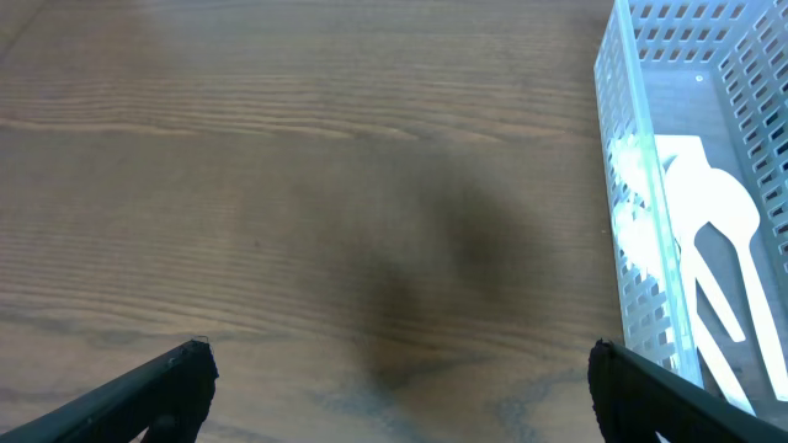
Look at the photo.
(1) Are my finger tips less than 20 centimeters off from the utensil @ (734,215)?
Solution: nope
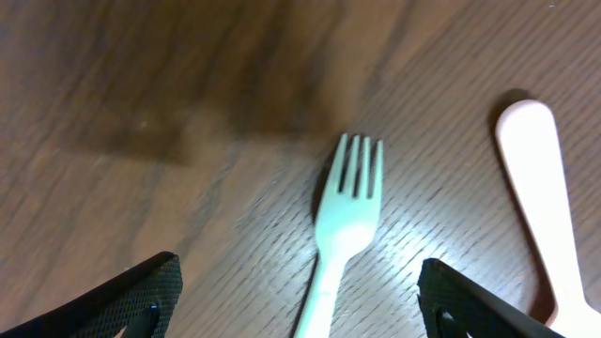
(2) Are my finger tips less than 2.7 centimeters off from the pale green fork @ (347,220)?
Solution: nope
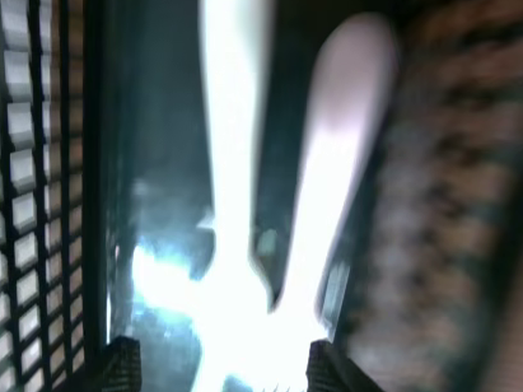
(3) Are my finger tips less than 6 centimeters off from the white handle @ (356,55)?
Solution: nope
